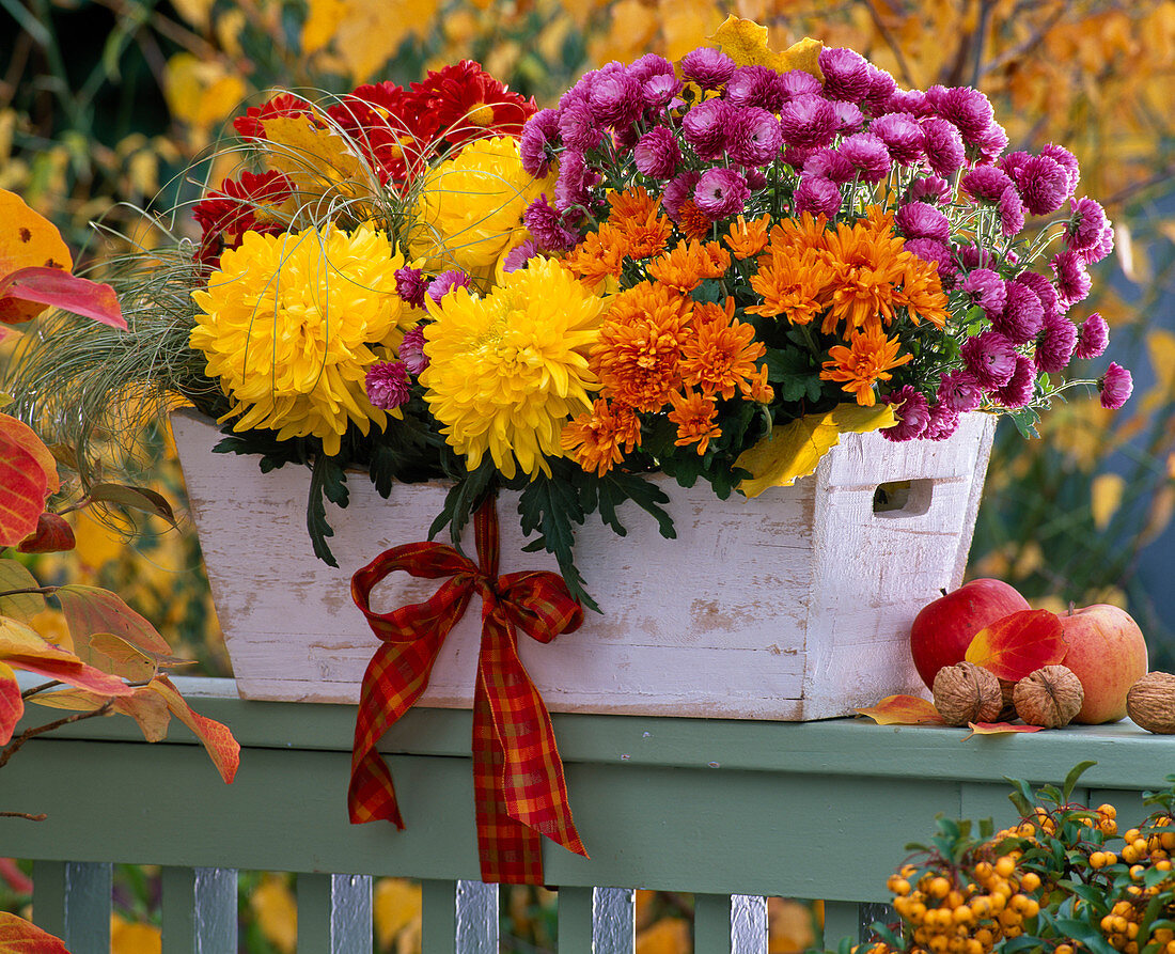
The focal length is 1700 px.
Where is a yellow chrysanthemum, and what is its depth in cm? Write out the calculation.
Position in the image: (301, 329)
Opposite edges: (251, 427), (362, 225)
Span in the image = sqrt((362 - 251)^2 + (427 - 225)^2) = 230 px
Actual span ≈ 13.0 cm
Distance from the camera = focal length * actual span / span in the image = 1700 * 13.0 / 230 = 96.1 cm
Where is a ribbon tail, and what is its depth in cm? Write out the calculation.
Position in the image: (516, 762)
Opposite edges: (495, 607), (532, 884)
Span in the image = sqrt((532 - 495)^2 + (884 - 607)^2) = 279 px
Actual span ≈ 16.4 cm
Distance from the camera = focal length * actual span / span in the image = 1700 * 16.4 / 279 = 99.9 cm
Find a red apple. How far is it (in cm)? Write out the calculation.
Position in the image: (958, 623)
Opposite edges: (914, 658), (1007, 584)
Span in the image = sqrt((1007 - 914)^2 + (658 - 584)^2) = 119 px
Actual span ≈ 7.0 cm
Distance from the camera = focal length * actual span / span in the image = 1700 * 7.0 / 119 = 100.0 cm
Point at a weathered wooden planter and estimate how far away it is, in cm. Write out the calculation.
Position in the image: (659, 599)
Opposite edges: (213, 588), (959, 581)
Span in the image = sqrt((959 - 213)^2 + (588 - 581)^2) = 746 px
Actual span ≈ 44.4 cm
Distance from the camera = focal length * actual span / span in the image = 1700 * 44.4 / 746 = 101.2 cm
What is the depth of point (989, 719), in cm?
98.3
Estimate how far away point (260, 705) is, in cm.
108.0
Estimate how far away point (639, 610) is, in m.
0.995
